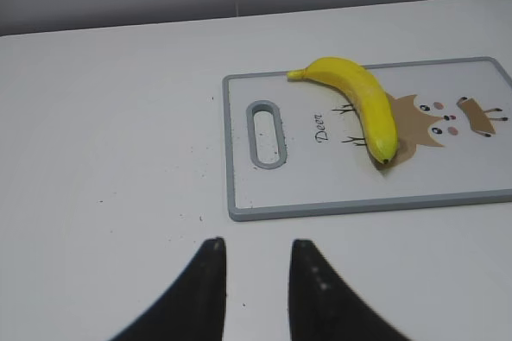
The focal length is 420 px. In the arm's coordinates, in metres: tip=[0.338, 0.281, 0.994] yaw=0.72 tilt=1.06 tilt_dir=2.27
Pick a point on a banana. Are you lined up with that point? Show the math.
Banana: at (346, 76)
Spot straight below the gripper: below the picture
Offset right in the picture ≈ 0.115 m
Offset up in the picture ≈ 0.347 m
Picture right, in the arm's axes = (cos(yaw), sin(yaw)) = (cos(0.72), sin(0.72)) = (0.752, 0.659)
Picture up, in the arm's axes = (-sin(yaw), cos(yaw)) = (-0.659, 0.752)
Move = offset right * picture right + offset up * picture up = 0.115 * (0.752, 0.659) + 0.347 * (-0.659, 0.752) = (-0.142, 0.337) m
New position = tip + move = (0.338, 0.281) + (-0.142, 0.337) = (0.196, 0.618) m
Distance to move = sqrt((-0.142)^2 + 0.337^2) = 0.366 m
Lined up (within 0.02 m)? 0.366 >= 0.02, so no
